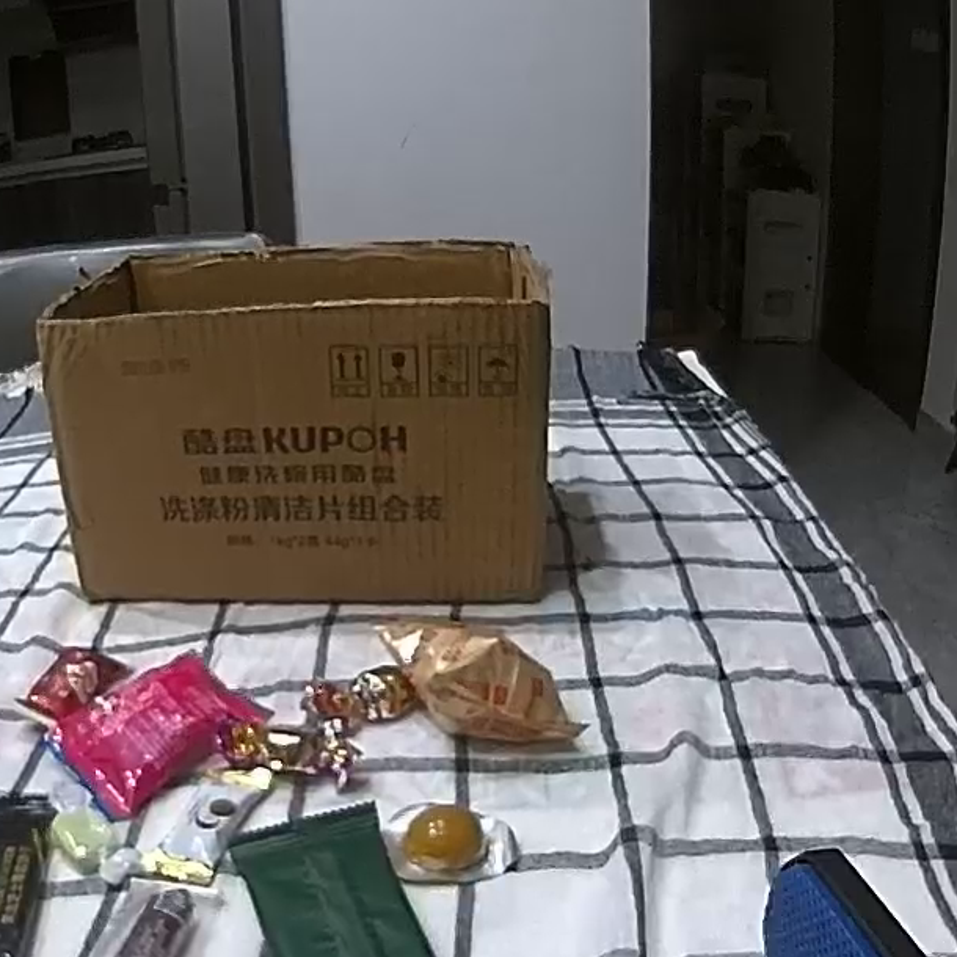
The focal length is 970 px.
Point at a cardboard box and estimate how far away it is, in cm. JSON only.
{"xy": [309, 444], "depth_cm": 43.0}
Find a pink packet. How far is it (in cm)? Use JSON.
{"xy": [156, 730], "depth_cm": 36.1}
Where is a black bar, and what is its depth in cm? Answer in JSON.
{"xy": [3, 899], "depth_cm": 29.7}
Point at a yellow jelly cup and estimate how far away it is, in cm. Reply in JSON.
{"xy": [451, 840], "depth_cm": 31.4}
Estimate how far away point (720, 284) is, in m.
3.455
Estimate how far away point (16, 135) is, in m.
3.652
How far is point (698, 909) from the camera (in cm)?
29.0
